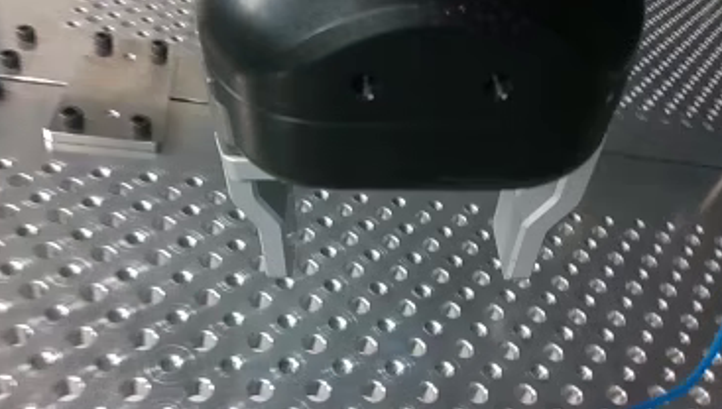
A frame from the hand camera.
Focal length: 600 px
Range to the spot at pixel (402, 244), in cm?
about 27.6 cm
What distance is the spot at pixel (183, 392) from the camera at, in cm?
about 19.5 cm
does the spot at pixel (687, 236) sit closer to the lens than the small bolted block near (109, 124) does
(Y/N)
N
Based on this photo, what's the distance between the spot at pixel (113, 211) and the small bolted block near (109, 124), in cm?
about 5.8 cm
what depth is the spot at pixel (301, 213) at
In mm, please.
about 277 mm
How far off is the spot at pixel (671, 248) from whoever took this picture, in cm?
about 32.3 cm
